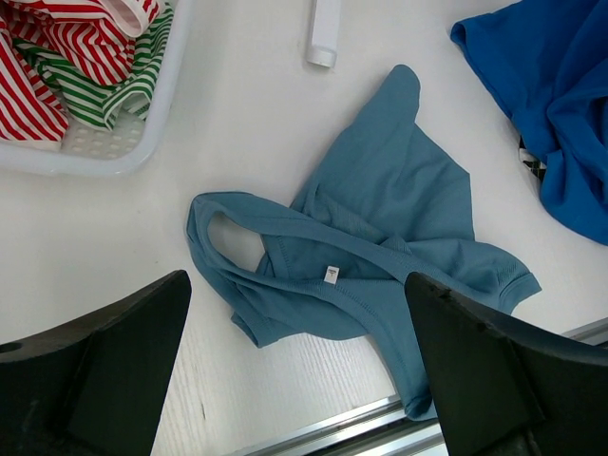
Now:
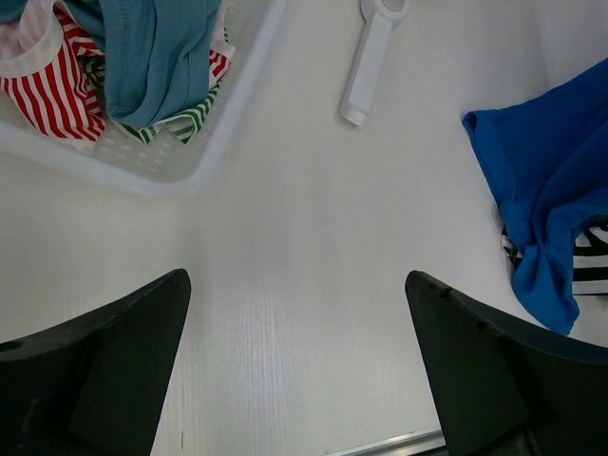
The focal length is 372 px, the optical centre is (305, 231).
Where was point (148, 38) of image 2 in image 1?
[76, 24]
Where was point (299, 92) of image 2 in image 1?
[260, 48]
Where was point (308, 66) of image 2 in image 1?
[264, 19]
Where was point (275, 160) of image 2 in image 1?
[246, 122]
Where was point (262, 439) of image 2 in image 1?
[284, 401]
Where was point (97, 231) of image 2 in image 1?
[85, 227]
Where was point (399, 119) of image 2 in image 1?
[375, 50]
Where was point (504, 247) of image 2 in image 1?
[524, 161]
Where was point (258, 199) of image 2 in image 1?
[236, 164]
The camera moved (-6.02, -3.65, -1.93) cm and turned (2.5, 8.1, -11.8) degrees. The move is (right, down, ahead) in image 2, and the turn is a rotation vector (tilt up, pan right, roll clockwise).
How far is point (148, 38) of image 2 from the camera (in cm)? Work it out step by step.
Same point in image 1: (76, 24)
Lens distortion: small
Corrected for the turn = (76, 24) rotated by (-2.5, -8.1, 11.8) degrees = (55, -24)
Disparity in x = 55 - 148 = -93 px
Pixels from centre = 55 - 305 = -250 px
Depth = (focal length · move right - pixels from centre · move ahead) / disparity = (372 · (-6.02) - (-250) · (-1.93)) / (-93) = (-2239.44 - 482.5) / (-93) = -2721.94 / (-93) = 29.3 cm
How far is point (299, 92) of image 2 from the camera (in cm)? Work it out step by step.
Same point in image 1: (260, 48)
Lens distortion: small
Corrected for the turn = (260, 48) rotated by (-2.5, -8.1, 11.8) degrees = (244, 54)
Disparity in x = 244 - 299 = -55 px
Pixels from centre = 244 - 305 = -61 px
Depth = (focal length · move right - pixels from centre · move ahead) / disparity = (372 · (-6.02) - (-61) · (-1.93)) / (-55) = (-2239.44 - 117.73) / (-55) = -2357.17 / (-55) = 42.9 cm
